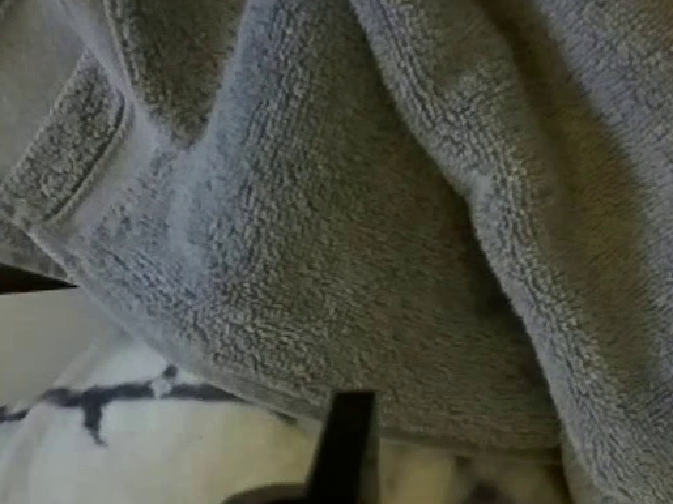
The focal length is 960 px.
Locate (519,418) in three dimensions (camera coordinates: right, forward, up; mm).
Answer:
(54, 277, -49)

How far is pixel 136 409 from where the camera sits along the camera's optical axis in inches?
10.65

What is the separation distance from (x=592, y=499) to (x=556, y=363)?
0.179 ft

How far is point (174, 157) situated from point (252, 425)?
3.55 inches

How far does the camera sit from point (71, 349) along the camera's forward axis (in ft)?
1.195

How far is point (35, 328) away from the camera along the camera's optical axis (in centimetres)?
36.4

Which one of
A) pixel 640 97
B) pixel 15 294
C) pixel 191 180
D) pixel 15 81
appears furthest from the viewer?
pixel 15 294

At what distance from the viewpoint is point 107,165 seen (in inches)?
12.42

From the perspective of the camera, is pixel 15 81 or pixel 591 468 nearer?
pixel 591 468

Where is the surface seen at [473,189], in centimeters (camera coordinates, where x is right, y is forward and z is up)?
(3.7, 25.3, 1.6)

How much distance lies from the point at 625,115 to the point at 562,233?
1.37 inches

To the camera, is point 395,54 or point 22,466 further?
point 22,466

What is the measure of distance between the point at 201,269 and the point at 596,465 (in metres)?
0.120

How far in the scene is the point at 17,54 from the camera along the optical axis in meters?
0.313

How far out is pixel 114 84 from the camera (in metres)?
0.295

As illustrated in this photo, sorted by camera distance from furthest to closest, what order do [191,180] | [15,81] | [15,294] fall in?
[15,294] > [15,81] > [191,180]

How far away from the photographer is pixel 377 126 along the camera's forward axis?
0.842 feet

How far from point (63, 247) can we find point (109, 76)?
55 millimetres

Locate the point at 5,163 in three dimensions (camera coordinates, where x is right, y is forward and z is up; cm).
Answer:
(-10.3, 32.3, 2.7)

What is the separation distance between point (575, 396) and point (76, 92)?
0.180 metres

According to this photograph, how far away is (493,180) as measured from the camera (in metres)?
0.248

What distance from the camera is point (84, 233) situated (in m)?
0.310

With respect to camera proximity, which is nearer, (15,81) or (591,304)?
(591,304)
